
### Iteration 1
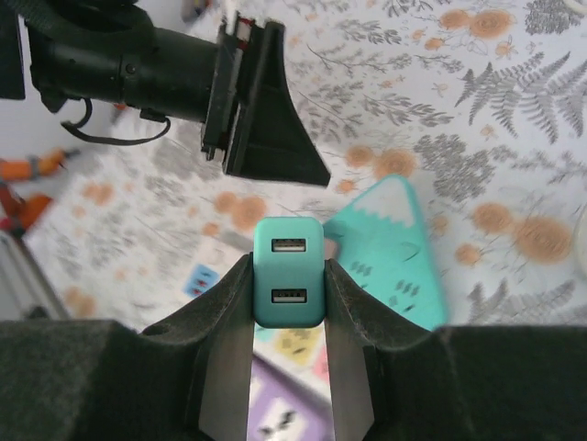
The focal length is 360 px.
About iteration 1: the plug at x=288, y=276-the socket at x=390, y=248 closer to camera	the plug

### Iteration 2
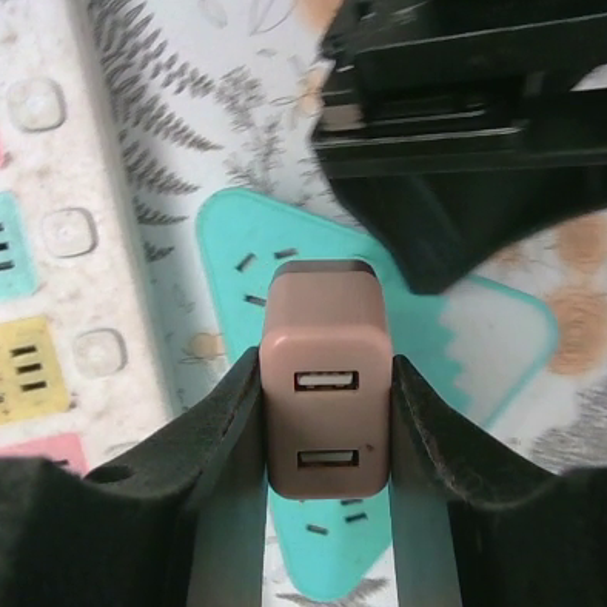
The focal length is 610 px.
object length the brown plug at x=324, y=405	5.3 centimetres
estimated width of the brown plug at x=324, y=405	2.5 centimetres

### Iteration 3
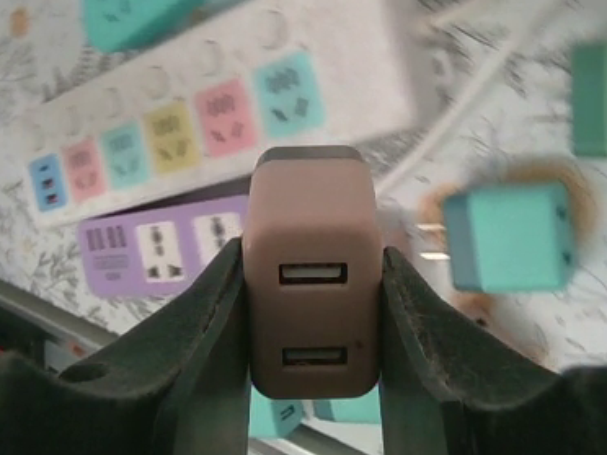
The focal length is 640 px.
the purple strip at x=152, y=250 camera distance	36.4 centimetres
